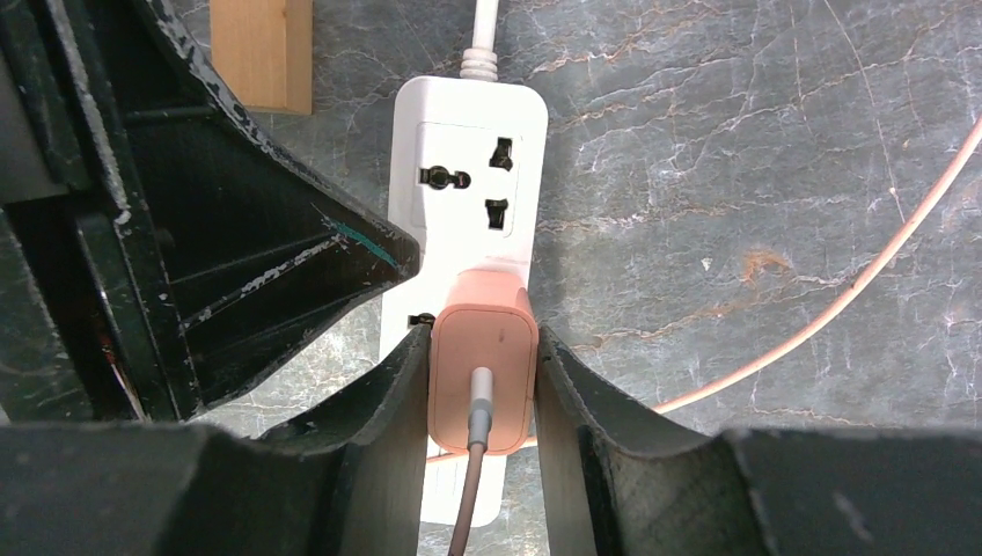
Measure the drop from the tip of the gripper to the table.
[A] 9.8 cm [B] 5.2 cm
B
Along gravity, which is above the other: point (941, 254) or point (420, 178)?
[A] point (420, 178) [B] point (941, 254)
A
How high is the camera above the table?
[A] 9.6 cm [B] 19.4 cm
B
